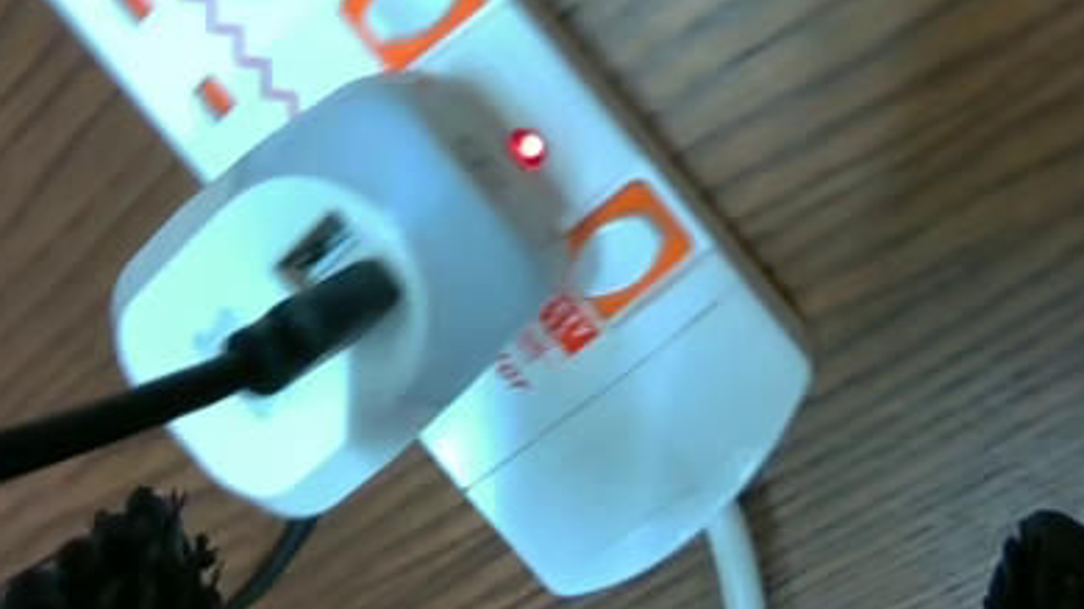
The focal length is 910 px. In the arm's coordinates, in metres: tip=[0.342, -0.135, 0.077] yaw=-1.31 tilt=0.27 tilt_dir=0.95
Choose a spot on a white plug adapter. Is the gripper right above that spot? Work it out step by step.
White plug adapter: at (384, 184)
Spot straight below the gripper: (682, 351)
Offset right in the image ≈ -0.038 m
Offset up in the image ≈ 0.033 m
Image right, in the arm's axes = (cos(yaw), sin(yaw)) = (cos(-1.31), sin(-1.31)) = (0.258, -0.966)
Image up, in the arm's axes = (-sin(yaw), cos(yaw)) = (0.966, 0.258)
Move = offset right × image right + offset up × image up = -0.038 × (0.258, -0.966) + 0.033 × (0.966, 0.258) = (0.022, 0.045) m
Goal = tip + move = (0.342, -0.135) + (0.022, 0.045) = (0.364, -0.090) m
Length of the move = √(0.022² + 0.045²) = 0.050 m
Lined up (within 0.02 m)? 0.050 ≥ 0.02, so no
